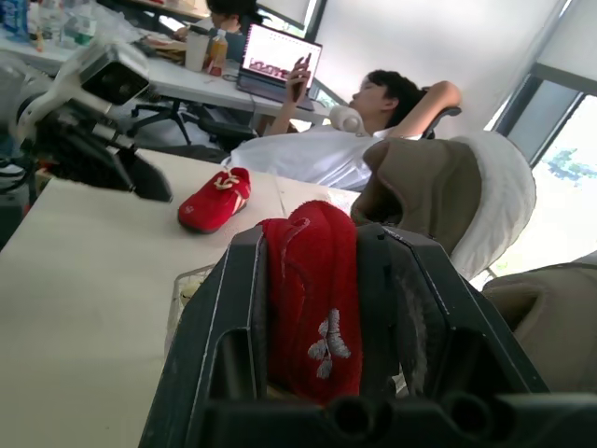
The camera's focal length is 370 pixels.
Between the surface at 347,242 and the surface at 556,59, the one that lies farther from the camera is the surface at 556,59.
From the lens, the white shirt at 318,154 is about 42 in away.
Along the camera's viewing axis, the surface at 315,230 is 3 in out.
